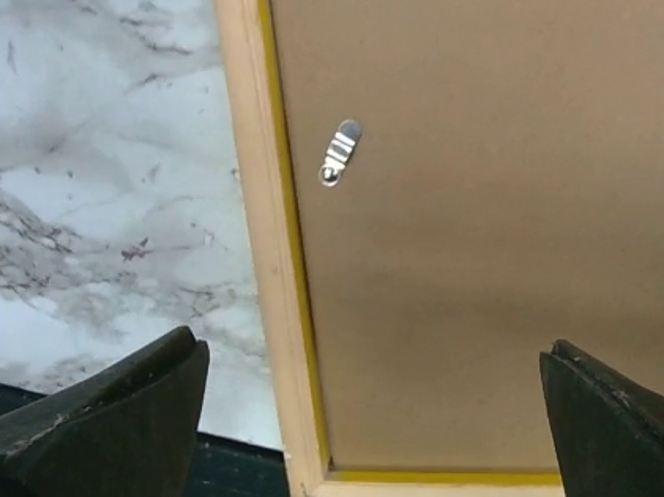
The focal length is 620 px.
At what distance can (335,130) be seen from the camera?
0.216 m

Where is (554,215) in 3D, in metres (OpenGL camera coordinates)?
(0.074, 0.011, -0.201)

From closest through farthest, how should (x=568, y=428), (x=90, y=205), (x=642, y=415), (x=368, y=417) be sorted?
(x=642, y=415) → (x=568, y=428) → (x=368, y=417) → (x=90, y=205)

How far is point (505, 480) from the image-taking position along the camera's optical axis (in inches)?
8.79

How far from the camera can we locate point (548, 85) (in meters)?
0.193

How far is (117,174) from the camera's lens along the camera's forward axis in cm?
25.5

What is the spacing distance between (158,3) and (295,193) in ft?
0.280

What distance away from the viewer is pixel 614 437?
96mm

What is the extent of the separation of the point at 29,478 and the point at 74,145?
196 mm

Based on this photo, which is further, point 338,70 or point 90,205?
point 90,205

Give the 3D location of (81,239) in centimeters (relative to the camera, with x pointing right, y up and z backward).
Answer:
(-10.3, 0.4, -26.7)

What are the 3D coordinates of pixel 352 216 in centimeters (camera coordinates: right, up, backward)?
(0.8, 1.1, -22.1)

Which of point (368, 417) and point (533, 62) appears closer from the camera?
point (533, 62)

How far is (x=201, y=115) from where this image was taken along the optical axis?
240mm

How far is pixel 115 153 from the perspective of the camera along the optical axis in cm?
25.3

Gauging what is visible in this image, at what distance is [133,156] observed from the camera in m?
0.251

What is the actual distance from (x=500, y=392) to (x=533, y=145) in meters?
0.089

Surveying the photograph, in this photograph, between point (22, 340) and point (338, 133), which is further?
point (22, 340)

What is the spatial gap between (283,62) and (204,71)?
0.036 meters

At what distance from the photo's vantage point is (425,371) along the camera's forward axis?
0.226 metres

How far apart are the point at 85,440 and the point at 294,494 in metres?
0.159

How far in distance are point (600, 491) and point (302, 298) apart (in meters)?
0.140

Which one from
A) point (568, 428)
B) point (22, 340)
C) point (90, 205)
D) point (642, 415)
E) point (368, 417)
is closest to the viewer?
point (642, 415)
